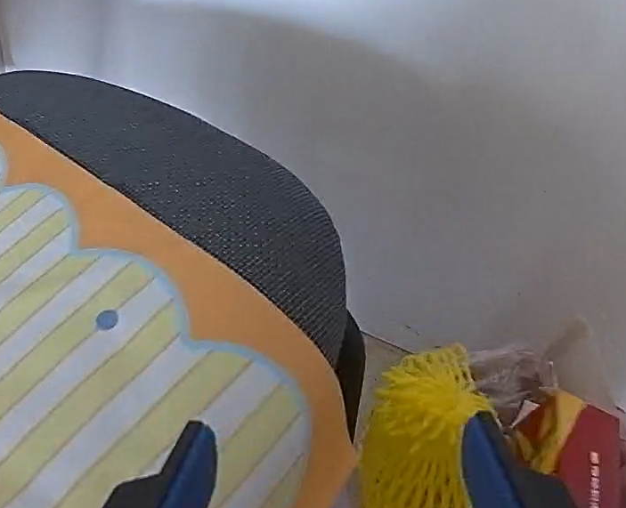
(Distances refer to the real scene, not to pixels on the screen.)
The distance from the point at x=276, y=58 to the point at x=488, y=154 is 23.4 centimeters.
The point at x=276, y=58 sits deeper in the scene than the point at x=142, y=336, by 35.0 centimeters.
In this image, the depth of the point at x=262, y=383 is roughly 18.7 centimeters.
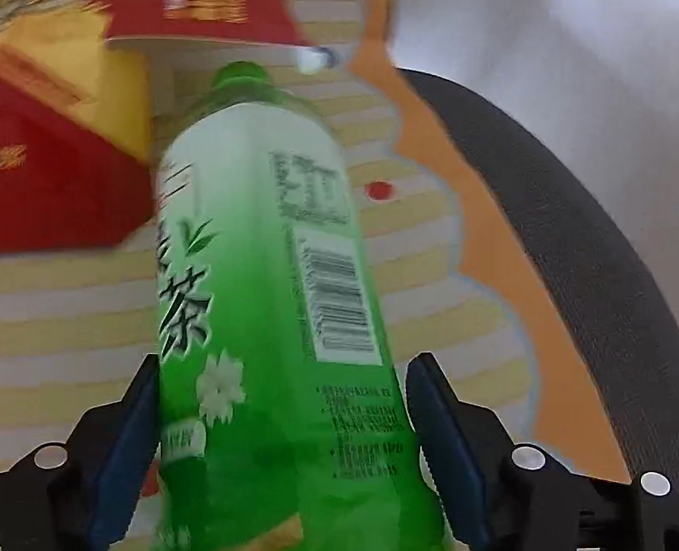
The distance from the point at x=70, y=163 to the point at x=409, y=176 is 13.7 centimeters.
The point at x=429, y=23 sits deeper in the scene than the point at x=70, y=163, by 44.7 centimeters.
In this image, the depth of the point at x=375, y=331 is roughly 10.9 centimeters.
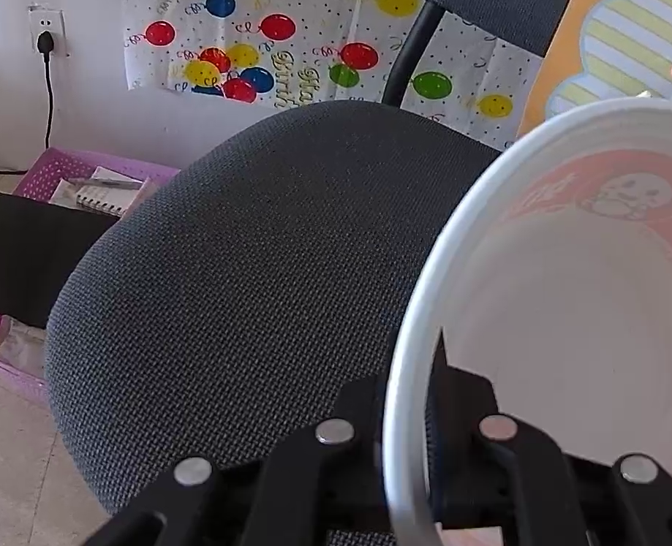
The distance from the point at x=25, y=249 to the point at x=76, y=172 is 16.2 centimeters.
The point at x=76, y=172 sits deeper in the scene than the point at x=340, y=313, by 37.7 centimeters.
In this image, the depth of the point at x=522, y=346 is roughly 12.7 centimeters.
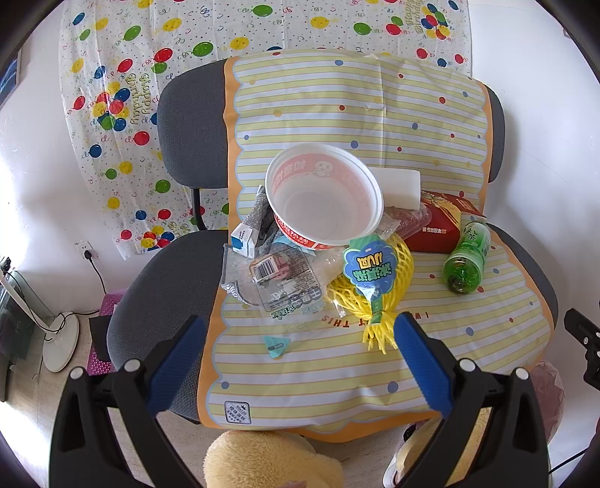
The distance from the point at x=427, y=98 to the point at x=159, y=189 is 70.7 centimeters.
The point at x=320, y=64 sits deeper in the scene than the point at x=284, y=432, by 9.7 centimeters.
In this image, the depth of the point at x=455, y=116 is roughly 32.8 centimeters.
